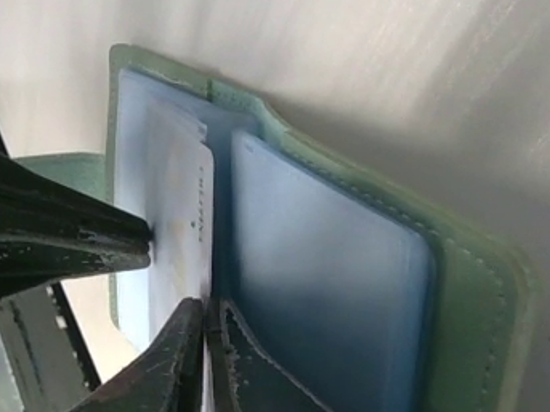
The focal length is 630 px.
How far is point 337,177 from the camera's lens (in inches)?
4.62

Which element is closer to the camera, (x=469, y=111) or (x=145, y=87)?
(x=469, y=111)

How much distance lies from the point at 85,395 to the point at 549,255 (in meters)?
0.245

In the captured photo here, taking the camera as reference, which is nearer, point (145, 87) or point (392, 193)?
point (392, 193)

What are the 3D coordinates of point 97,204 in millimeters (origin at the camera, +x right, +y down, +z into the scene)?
(-50, 0, 174)

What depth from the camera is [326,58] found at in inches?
4.95

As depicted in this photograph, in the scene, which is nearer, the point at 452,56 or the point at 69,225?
the point at 452,56

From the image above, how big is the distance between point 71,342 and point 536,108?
10.06 inches

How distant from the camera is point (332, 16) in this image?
0.402 feet

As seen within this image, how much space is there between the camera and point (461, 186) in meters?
0.104

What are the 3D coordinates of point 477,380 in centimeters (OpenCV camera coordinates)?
(3.1, 2.7, 9.8)

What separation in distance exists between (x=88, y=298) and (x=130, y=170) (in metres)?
0.099

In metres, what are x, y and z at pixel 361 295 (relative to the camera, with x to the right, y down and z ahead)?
(0.015, 0.016, 0.110)

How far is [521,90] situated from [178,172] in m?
0.087

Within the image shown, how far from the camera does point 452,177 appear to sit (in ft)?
0.345

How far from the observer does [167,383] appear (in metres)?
0.091

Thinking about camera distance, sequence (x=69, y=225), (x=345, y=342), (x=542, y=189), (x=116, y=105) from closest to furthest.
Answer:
1. (x=542, y=189)
2. (x=345, y=342)
3. (x=69, y=225)
4. (x=116, y=105)

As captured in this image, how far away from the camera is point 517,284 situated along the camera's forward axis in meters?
0.093

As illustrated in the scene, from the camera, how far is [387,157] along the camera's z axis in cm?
11.6

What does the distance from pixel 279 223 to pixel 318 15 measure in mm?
42

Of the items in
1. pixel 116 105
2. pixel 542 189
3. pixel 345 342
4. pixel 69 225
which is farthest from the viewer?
pixel 116 105

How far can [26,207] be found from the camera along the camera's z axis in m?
0.160

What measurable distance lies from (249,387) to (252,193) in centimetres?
5.2
